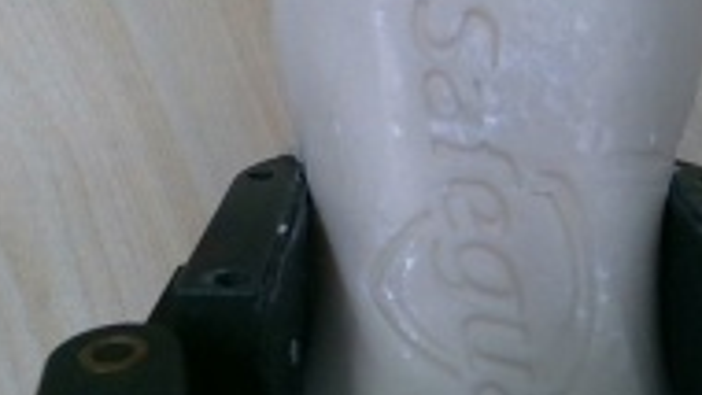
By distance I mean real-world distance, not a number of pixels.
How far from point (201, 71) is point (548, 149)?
11.1 cm

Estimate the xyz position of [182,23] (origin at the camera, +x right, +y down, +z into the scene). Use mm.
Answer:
(-35, -37, 170)

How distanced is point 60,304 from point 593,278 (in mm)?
125

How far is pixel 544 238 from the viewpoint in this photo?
72 mm

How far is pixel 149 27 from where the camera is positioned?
17.0 cm

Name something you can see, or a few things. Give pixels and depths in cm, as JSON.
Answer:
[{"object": "soap", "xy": [500, 212], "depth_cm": 7.2}]

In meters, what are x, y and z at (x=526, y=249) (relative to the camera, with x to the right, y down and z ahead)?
(0.016, 0.005, 0.071)

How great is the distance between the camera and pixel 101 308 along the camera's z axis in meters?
0.166

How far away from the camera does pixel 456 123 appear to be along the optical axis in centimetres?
7.3

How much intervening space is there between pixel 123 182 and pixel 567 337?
0.389 feet

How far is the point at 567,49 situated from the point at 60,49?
0.420 ft

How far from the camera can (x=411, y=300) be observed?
72 mm

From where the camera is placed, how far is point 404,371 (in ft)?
0.232

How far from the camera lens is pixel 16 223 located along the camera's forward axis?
0.551ft

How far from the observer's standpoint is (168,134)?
0.169 m
